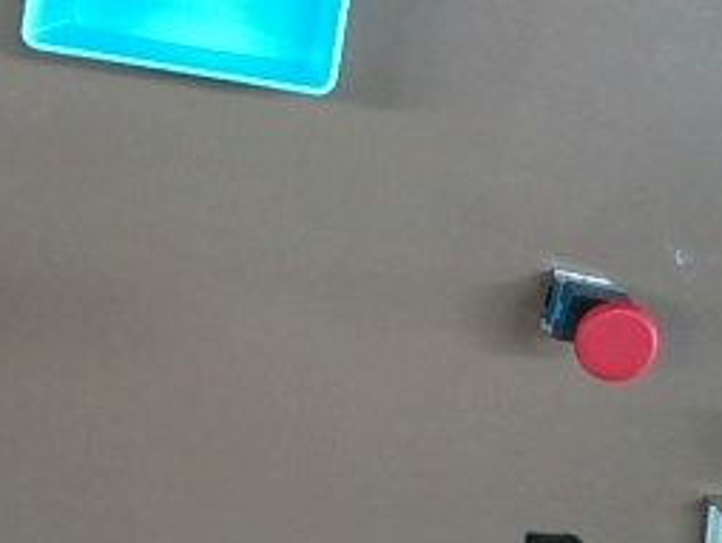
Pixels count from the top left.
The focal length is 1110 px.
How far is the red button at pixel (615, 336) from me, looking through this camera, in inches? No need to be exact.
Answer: approx. 20 inches
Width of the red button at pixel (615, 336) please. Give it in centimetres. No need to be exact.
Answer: approx. 4 centimetres
